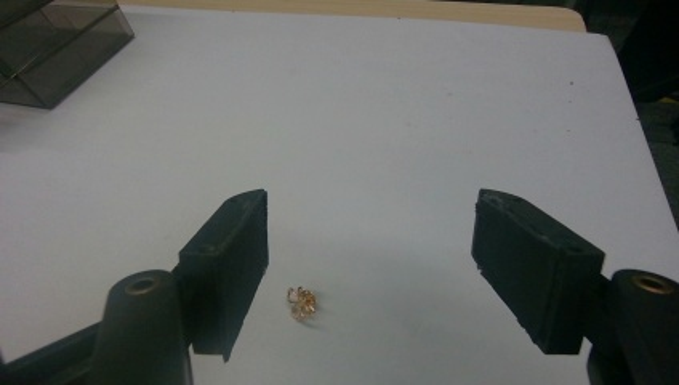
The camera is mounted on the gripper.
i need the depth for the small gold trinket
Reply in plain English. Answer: Estimated at 18.7 cm.
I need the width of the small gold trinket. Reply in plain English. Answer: roughly 1.5 cm
